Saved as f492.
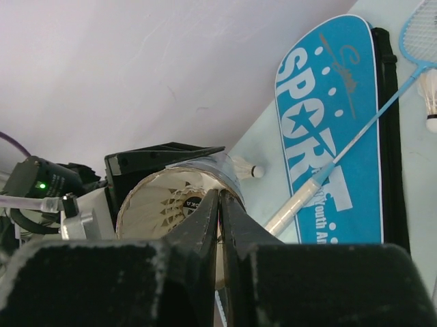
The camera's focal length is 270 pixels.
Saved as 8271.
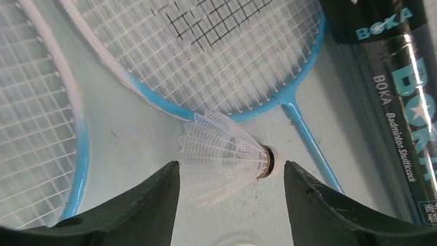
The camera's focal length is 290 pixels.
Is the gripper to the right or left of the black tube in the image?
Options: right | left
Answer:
left
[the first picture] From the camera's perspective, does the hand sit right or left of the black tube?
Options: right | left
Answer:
right
